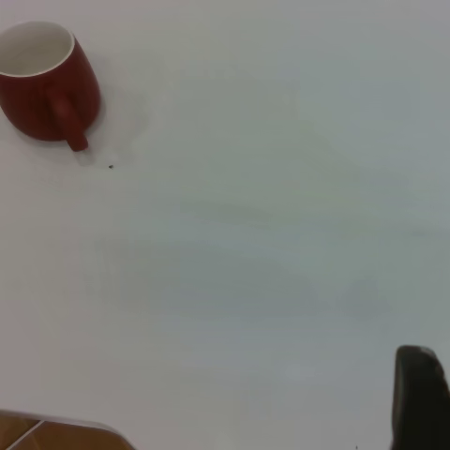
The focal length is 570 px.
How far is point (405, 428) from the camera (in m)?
0.090
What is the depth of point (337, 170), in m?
0.561
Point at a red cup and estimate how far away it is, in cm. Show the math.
Location: (49, 83)
Endpoints: (50, 22), (50, 140)
Size in the image = 140 - 22 = 118 px
Real size ≈ 10.8 cm
Distance = focal length · real size / size in the image = 570 · 10.8 / 118 = 52.2 cm
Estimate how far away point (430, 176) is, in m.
0.559
